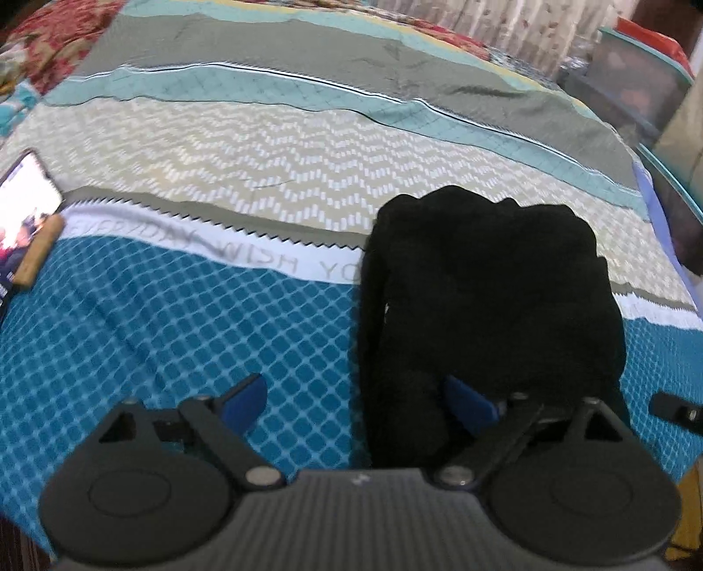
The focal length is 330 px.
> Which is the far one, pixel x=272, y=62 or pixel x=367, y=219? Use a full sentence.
Ranking pixel x=272, y=62 and pixel x=367, y=219 by depth, the farther comes out as pixel x=272, y=62.
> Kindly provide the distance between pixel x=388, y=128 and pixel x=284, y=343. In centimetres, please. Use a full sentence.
In the real scene, pixel x=388, y=128 and pixel x=284, y=343 are separated by 37.4 cm, point to point.
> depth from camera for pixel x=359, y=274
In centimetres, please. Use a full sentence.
From the lens, pixel x=359, y=274 is about 23.6 cm away.
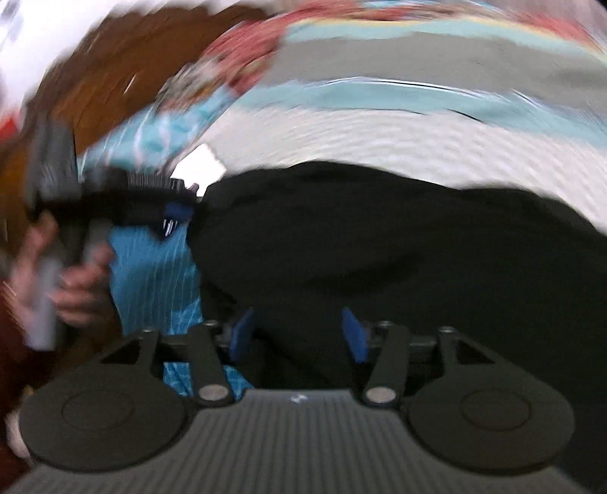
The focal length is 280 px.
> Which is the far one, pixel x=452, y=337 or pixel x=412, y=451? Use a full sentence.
Ranking pixel x=452, y=337 and pixel x=412, y=451 by depth, the farther comes out as pixel x=452, y=337.
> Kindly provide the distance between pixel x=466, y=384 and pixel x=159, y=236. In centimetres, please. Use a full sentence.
In the real scene, pixel x=466, y=384 and pixel x=159, y=236 are separated by 25.6 cm, point to point.
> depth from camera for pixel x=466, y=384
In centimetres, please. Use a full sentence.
From the lens, pixel x=466, y=384 is about 5.2 cm away.
